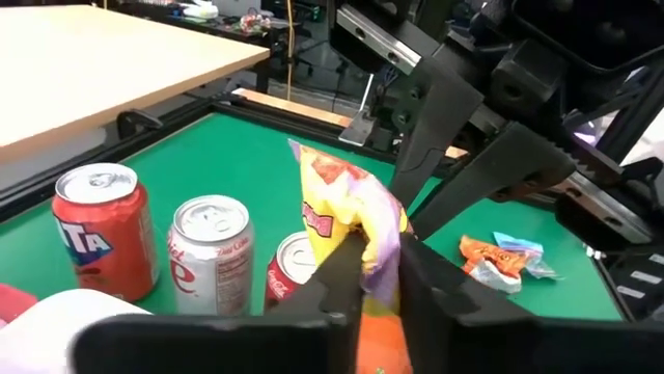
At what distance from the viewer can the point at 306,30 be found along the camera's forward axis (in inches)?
143.72

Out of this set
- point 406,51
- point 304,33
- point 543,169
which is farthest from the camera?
point 304,33

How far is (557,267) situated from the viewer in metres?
0.480

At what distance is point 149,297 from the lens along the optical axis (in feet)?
1.066

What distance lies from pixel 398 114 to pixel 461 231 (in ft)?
1.291

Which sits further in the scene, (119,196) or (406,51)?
(119,196)

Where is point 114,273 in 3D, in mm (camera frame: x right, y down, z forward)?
(-186, 70, 281)

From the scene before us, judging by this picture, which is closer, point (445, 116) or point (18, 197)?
point (445, 116)

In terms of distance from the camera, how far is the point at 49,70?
669 mm

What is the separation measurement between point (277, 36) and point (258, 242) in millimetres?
1958

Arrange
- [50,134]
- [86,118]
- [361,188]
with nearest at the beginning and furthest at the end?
[361,188] → [50,134] → [86,118]

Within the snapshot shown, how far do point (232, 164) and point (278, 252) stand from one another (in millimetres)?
348

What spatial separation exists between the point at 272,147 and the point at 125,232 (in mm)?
373

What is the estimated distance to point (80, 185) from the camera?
25.8 centimetres

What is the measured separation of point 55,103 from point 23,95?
0.194ft

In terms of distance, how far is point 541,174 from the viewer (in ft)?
0.434

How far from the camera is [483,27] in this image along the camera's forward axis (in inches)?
5.37

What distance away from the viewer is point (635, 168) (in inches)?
5.24

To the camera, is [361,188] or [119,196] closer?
[361,188]

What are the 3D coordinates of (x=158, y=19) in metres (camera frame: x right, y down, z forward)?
(-0.942, -0.911, 1.771)

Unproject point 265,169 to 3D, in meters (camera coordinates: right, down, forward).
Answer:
(-0.115, -0.034, 0.551)

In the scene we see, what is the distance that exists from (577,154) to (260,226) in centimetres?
36.4

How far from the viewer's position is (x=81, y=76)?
2.209 feet
